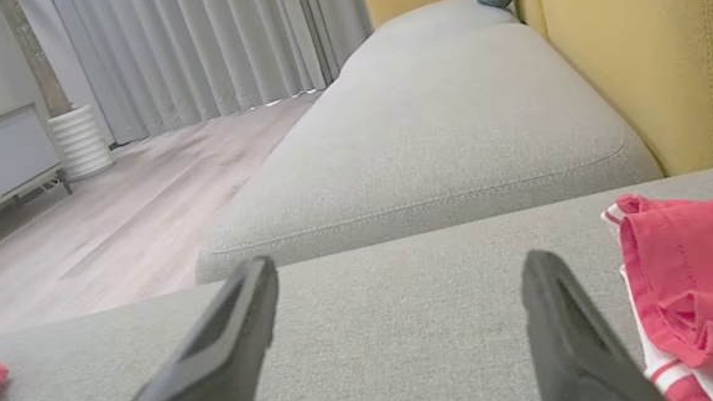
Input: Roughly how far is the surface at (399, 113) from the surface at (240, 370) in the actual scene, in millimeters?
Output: 842 millimeters
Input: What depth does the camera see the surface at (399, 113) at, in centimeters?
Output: 91.0 centimeters
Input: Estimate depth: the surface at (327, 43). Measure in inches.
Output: 151.4 inches
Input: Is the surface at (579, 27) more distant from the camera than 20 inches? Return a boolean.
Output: true
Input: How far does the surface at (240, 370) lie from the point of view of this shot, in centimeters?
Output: 8.6 centimeters
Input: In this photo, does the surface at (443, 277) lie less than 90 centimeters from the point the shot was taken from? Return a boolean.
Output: true
